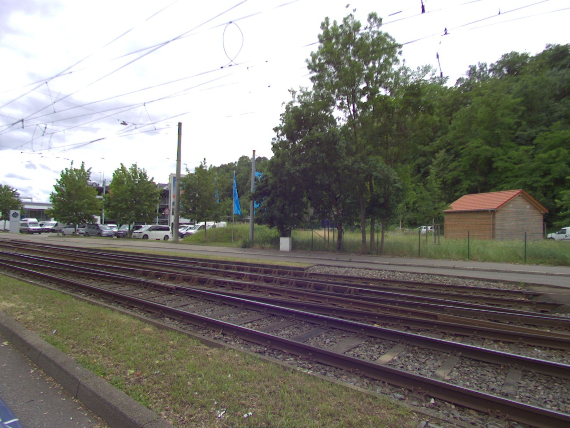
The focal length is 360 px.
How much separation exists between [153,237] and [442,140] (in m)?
48.4

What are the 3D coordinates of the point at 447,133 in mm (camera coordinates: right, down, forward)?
(29654, -14223, 66803)

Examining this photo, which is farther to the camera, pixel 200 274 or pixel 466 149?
pixel 466 149

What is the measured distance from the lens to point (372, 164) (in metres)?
19.8

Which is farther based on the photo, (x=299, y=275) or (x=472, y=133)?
(x=472, y=133)

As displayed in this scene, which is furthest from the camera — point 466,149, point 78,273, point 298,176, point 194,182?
point 466,149

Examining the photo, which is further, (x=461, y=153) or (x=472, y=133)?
(x=461, y=153)

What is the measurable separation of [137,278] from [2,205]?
203 feet

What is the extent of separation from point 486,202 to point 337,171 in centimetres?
1939

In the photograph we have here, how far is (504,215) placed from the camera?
31.9m

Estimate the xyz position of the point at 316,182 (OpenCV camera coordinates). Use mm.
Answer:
(1775, -1740, 20532)

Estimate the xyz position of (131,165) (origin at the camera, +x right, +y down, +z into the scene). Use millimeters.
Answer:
(-17600, -5378, 39721)

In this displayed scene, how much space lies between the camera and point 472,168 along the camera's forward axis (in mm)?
53683

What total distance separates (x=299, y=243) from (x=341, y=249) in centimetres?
478

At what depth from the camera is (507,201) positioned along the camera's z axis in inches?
1251

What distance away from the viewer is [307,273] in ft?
43.0

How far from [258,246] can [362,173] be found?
10164mm

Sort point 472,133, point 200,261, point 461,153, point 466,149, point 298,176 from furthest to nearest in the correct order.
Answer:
point 461,153 → point 472,133 → point 466,149 → point 298,176 → point 200,261

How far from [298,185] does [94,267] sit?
13624 mm

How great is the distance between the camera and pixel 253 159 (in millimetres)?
28724

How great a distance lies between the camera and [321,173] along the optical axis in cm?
2093

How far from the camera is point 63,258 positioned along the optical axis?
16.5 metres

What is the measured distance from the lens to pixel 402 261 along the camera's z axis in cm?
1985
